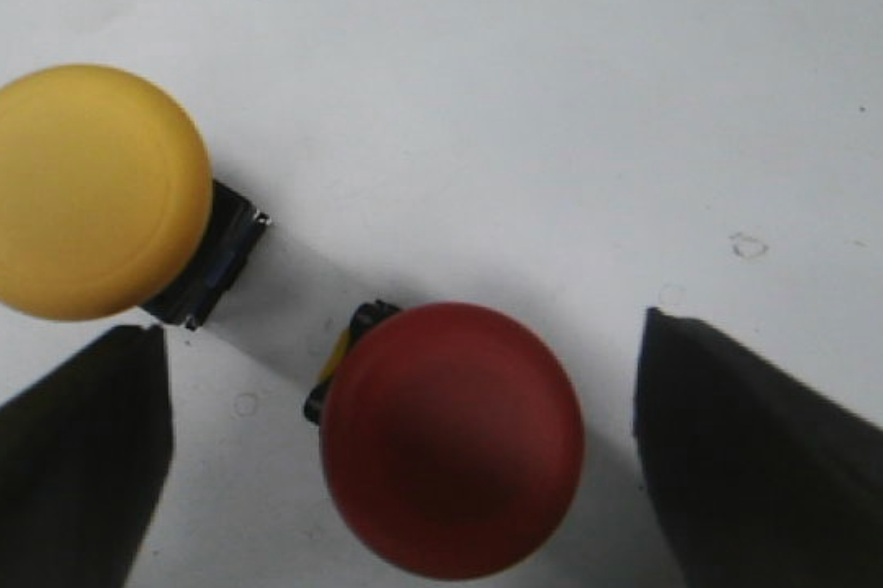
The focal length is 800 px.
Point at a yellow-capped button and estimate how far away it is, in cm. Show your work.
Position in the image: (77, 191)
Endpoints: (77, 66), (77, 319)
Size in pixels = 319 − 66 = 253 px
Physical size ≈ 3.8 cm
Distance from the camera = focal length × physical size ÷ size in pixels = 800 × 3.8 ÷ 253 = 12.0 cm
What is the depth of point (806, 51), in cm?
21.3
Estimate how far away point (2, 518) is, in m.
0.07
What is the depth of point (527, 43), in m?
0.21
